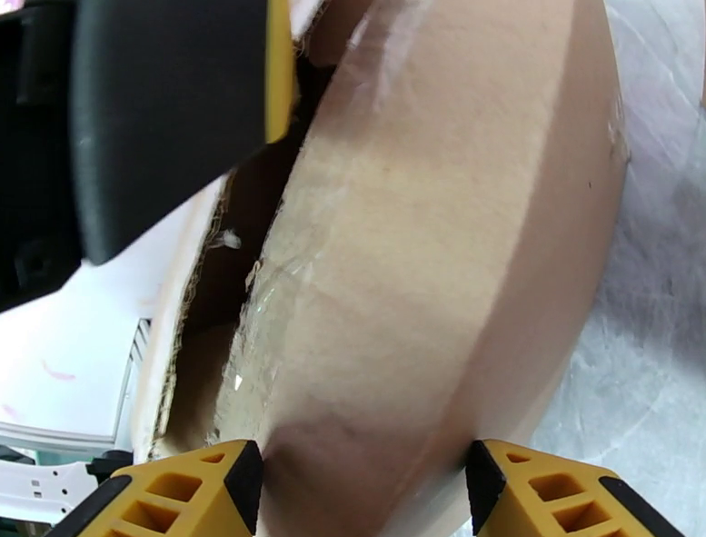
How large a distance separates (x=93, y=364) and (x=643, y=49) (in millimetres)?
806

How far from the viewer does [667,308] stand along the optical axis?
0.15 metres

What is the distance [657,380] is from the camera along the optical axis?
0.15 m

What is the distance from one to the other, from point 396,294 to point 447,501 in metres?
0.07

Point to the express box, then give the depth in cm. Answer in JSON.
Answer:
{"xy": [425, 263], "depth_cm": 7.5}

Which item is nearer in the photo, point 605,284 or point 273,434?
point 273,434

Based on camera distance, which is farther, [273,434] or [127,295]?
[127,295]

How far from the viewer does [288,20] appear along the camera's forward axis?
0.200ft

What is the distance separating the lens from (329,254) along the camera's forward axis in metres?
0.09

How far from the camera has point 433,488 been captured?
8.3 cm

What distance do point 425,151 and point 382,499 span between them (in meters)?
0.08

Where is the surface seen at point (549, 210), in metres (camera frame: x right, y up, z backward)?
(0.043, 0.013, -0.076)

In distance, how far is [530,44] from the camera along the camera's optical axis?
67 mm

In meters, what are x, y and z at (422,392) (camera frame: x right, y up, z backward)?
(0.014, -0.025, -0.072)

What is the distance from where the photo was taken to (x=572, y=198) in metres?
0.09

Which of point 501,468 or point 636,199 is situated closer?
point 501,468

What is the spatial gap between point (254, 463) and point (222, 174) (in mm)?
71

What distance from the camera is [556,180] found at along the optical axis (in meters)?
0.07
